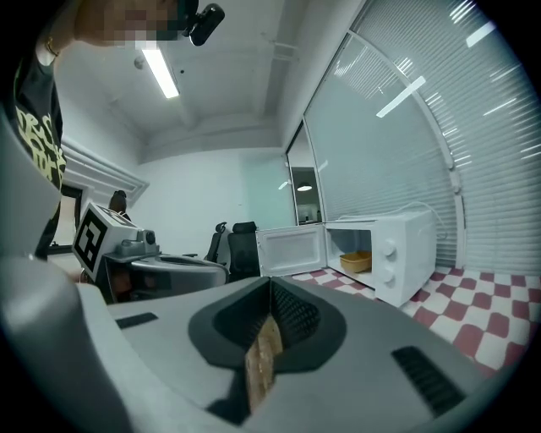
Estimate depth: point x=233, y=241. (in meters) 1.669
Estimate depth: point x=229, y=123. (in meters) 2.212
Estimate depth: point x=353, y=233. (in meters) 0.675
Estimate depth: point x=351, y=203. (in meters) 0.881
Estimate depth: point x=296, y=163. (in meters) 2.240
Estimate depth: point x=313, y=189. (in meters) 2.222
